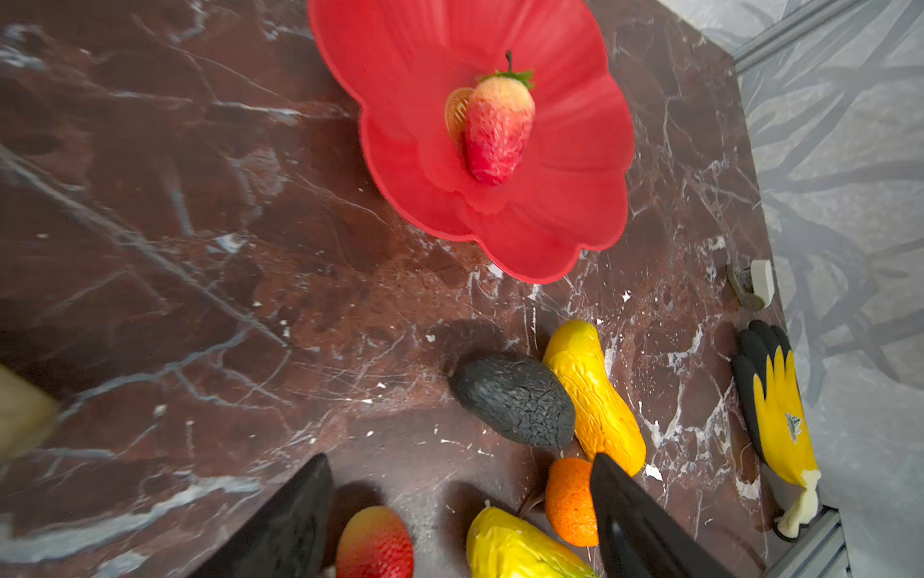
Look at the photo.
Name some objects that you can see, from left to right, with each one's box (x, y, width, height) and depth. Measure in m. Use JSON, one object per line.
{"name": "red flower-shaped bowl", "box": [308, 0, 326, 284], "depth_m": 0.230}
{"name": "red strawberry", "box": [336, 506, 78, 72], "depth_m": 0.162}
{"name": "dark green avocado", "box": [450, 353, 126, 96], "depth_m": 0.194}
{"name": "red strawberry", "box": [465, 51, 70, 134], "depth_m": 0.218}
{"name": "yellow squash", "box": [466, 507, 131, 71], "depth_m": 0.185}
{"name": "yellow squash", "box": [543, 320, 103, 156], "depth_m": 0.236}
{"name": "orange fruit", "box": [545, 458, 54, 89], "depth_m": 0.212}
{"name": "yellow black glove", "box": [732, 320, 88, 219], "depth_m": 0.401}

